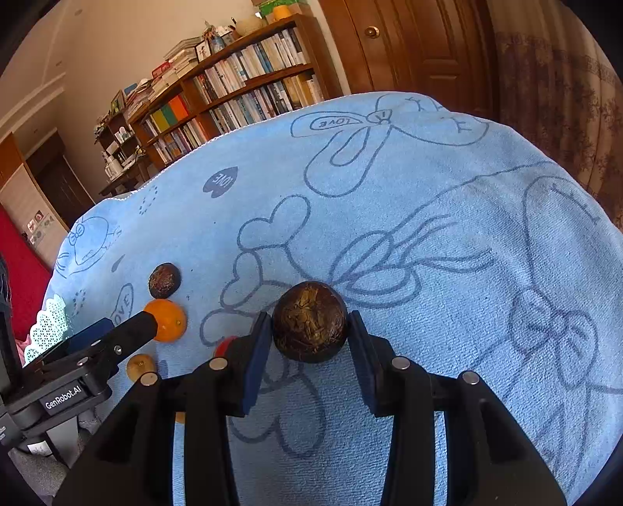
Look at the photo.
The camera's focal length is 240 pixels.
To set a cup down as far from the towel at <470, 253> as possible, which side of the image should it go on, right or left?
left
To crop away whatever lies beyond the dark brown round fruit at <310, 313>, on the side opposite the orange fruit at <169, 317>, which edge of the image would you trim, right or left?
right
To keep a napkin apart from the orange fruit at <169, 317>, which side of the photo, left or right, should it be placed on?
right
